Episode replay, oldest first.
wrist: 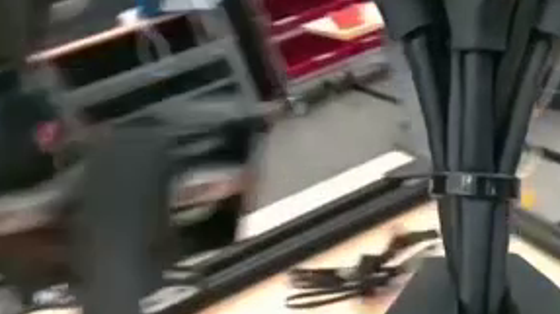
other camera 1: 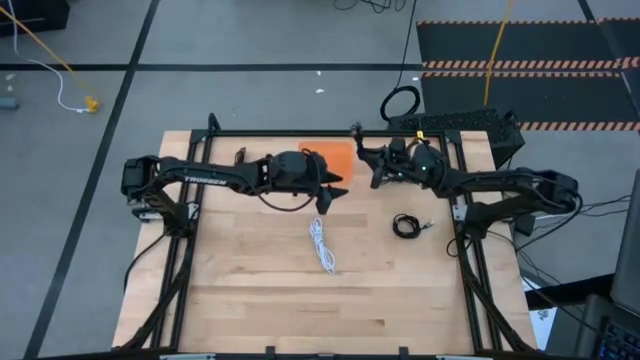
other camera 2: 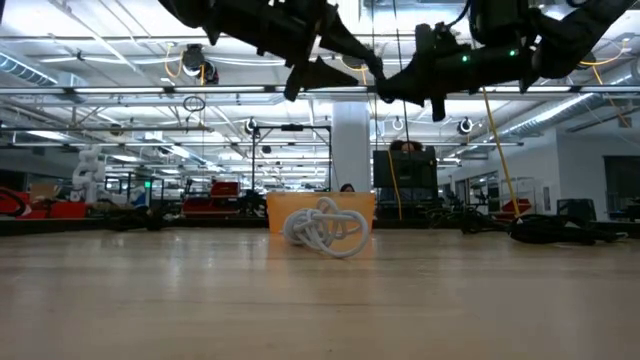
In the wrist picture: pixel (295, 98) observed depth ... 13.8 feet.
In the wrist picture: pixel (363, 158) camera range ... 10.4 feet.
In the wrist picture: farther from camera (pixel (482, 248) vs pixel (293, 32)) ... Pixel (293, 32).
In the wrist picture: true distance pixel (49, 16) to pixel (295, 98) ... 13.2 feet.
